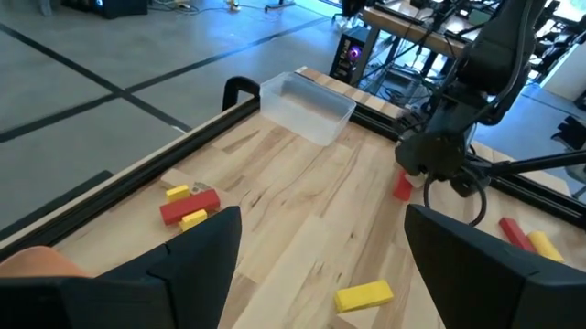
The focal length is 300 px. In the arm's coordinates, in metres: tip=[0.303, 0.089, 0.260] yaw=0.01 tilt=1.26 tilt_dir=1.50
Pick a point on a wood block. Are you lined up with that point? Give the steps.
Wood block: at (178, 193)
Going straight down, the gripper lands: below the image
Offset right in the image ≈ -0.120 m
Offset up in the image ≈ 0.222 m
Image right, in the arm's axes = (cos(yaw), sin(yaw)) = (cos(0.01), sin(0.01)) = (1.000, 0.010)
Image up, in the arm's axes = (-sin(yaw), cos(yaw)) = (-0.010, 1.000)
Move = offset right × image right + offset up × image up = -0.120 × (1.000, 0.010) + 0.222 × (-0.010, 1.000) = (-0.122, 0.221) m
Target = tip + move = (0.303, 0.089) + (-0.122, 0.221) = (0.181, 0.310) m
Distance to move = √((-0.122)² + 0.221²) = 0.252 m
Lined up (within 0.02 m)? 0.252 ≥ 0.02, so no
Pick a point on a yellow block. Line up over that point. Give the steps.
Yellow block: at (359, 297)
Going straight down, the gripper lands: below the image
Offset right in the image ≈ 0.133 m
Offset up in the image ≈ 0.113 m
Image right, in the arm's axes = (cos(yaw), sin(yaw)) = (cos(0.01), sin(0.01)) = (1.000, 0.010)
Image up, in the arm's axes = (-sin(yaw), cos(yaw)) = (-0.010, 1.000)
Move = offset right × image right + offset up × image up = 0.133 × (1.000, 0.010) + 0.113 × (-0.010, 1.000) = (0.132, 0.114) m
Target = tip + move = (0.303, 0.089) + (0.132, 0.114) = (0.435, 0.203) m
Distance to move = √(0.132² + 0.114²) = 0.174 m
Already lined up (within 0.02 m)? 0.174 ≥ 0.02, so no
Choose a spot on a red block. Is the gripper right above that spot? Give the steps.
Red block: at (204, 200)
Going straight down, the gripper lands: below the image
Offset right in the image ≈ -0.082 m
Offset up in the image ≈ 0.217 m
Image right, in the arm's axes = (cos(yaw), sin(yaw)) = (cos(0.01), sin(0.01)) = (1.000, 0.010)
Image up, in the arm's axes = (-sin(yaw), cos(yaw)) = (-0.010, 1.000)
Move = offset right × image right + offset up × image up = -0.082 × (1.000, 0.010) + 0.217 × (-0.010, 1.000) = (-0.084, 0.216) m
Target = tip + move = (0.303, 0.089) + (-0.084, 0.216) = (0.219, 0.305) m
Distance to move = √((-0.084)² + 0.216²) = 0.232 m
Lined up (within 0.02 m)? 0.232 ≥ 0.02, so no
